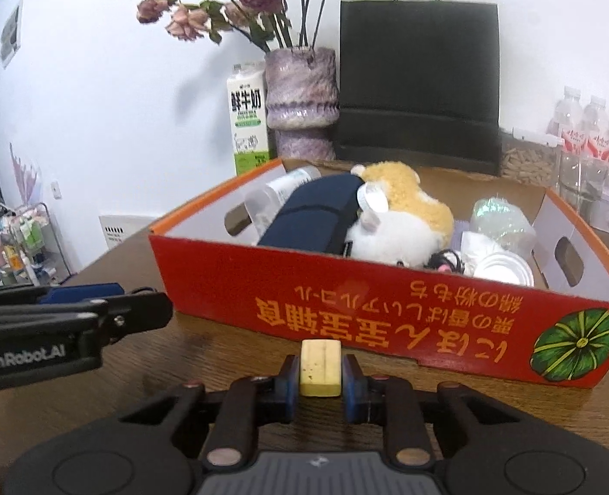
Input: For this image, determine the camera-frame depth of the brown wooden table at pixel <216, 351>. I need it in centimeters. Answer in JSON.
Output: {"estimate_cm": 20.3}
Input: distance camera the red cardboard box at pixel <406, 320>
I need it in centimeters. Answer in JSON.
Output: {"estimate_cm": 16.2}
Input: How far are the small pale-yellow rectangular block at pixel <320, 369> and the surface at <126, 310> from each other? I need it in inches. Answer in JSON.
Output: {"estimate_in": 3.7}
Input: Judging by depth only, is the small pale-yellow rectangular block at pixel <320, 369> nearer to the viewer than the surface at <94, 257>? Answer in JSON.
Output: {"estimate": true}
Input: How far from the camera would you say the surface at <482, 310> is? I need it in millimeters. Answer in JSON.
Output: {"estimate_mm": 141}
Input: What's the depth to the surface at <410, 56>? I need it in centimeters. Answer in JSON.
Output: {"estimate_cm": 41.0}
